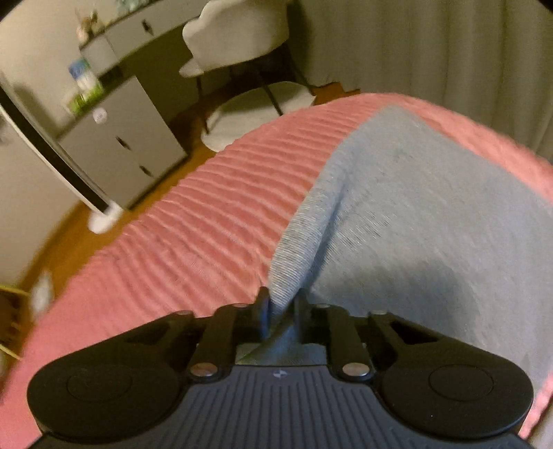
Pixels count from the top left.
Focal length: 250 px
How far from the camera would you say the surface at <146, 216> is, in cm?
26.3 centimeters

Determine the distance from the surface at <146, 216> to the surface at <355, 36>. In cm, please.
102.9 centimeters

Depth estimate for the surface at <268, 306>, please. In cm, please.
10.8 centimeters

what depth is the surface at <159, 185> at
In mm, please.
1124 millimeters

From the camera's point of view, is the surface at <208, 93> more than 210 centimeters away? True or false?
False

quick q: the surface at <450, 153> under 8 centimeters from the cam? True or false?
False

